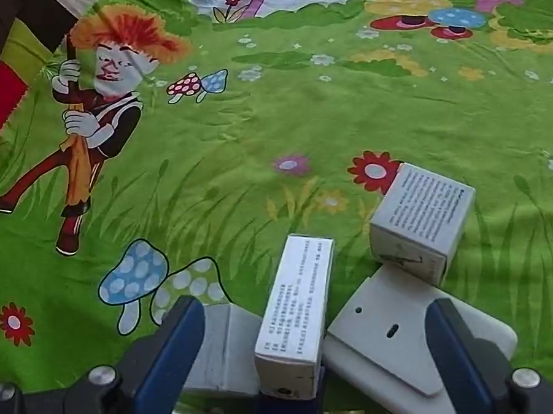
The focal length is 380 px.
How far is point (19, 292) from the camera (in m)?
0.217
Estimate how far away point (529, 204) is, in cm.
20.4
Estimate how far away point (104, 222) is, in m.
0.251
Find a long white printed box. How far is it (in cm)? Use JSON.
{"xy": [287, 348], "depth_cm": 13.2}
